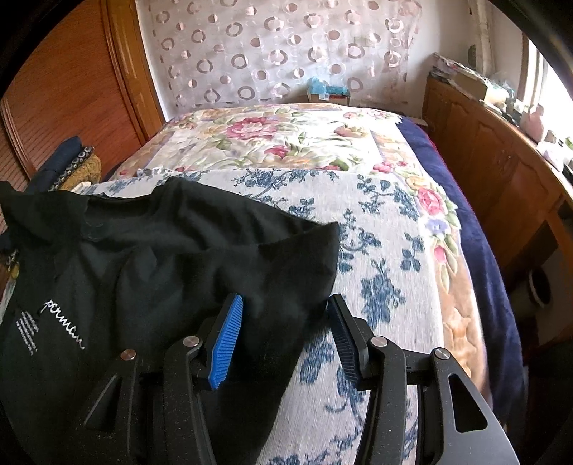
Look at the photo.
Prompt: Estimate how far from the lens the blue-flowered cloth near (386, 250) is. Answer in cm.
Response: 13.8

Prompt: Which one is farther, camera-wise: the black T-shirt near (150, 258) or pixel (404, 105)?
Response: pixel (404, 105)

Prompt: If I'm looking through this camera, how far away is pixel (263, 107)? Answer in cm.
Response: 103.3

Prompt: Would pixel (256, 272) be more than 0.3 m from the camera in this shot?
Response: No

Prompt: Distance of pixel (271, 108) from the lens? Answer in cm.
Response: 100.0

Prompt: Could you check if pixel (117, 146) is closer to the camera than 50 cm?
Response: No

